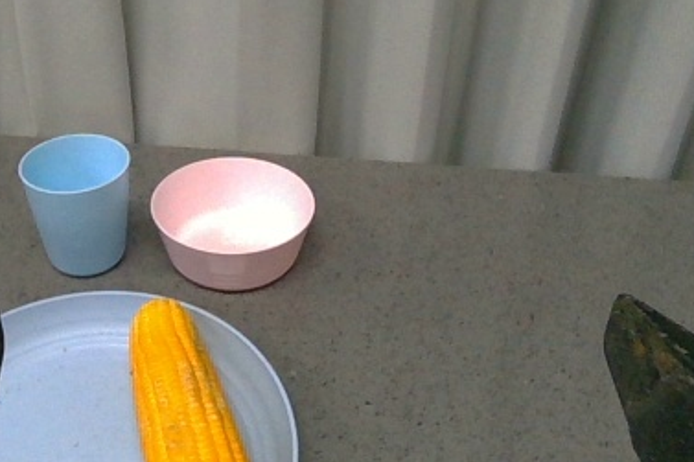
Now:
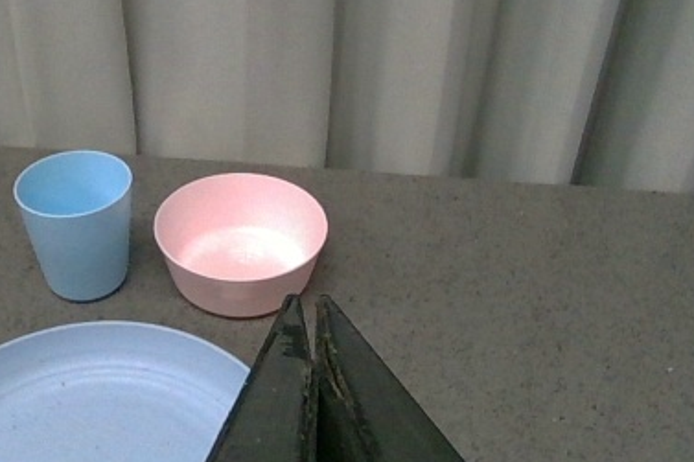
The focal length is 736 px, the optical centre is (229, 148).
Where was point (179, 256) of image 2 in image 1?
[175, 233]
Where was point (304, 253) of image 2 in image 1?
[293, 230]
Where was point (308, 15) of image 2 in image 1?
[297, 8]
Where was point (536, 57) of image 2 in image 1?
[514, 49]
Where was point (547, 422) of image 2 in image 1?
[519, 384]
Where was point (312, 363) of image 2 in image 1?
on the gripper
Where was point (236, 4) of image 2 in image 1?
out of view
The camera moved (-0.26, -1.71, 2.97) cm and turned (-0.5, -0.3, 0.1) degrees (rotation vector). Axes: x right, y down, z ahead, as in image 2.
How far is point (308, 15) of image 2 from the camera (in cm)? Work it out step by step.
Same point in image 1: (297, 8)
Lens distortion: small
With the camera's turn undone = (297, 8) rotated by (0.5, 0.3, -0.1) degrees = (301, 1)
Parallax in y = 1 - 15 = -14 px
Pixels from centre = 1 - 148 = -147 px
Depth = (focal length * move down - pixels from centre * move ahead) / parallax = (736 * (-1.71) - (-147) * 2.97) / (-14) = (-1258.56 - (-436.59)) / (-14) = -821.97 / (-14) = 58.7 cm
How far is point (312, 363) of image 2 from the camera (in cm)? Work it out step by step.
Same point in image 1: it moves with the camera, so can't triangulate
Depth by eye: about 8.4 cm
